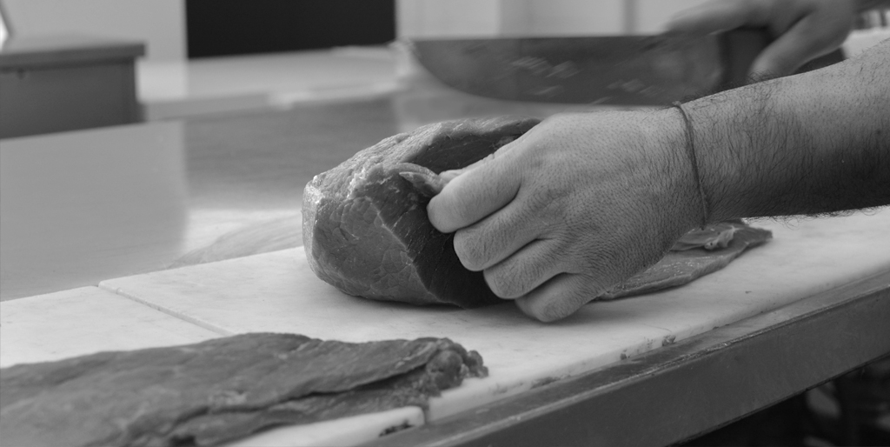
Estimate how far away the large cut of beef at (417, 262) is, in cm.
109.9
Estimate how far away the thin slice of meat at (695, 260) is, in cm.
117.0
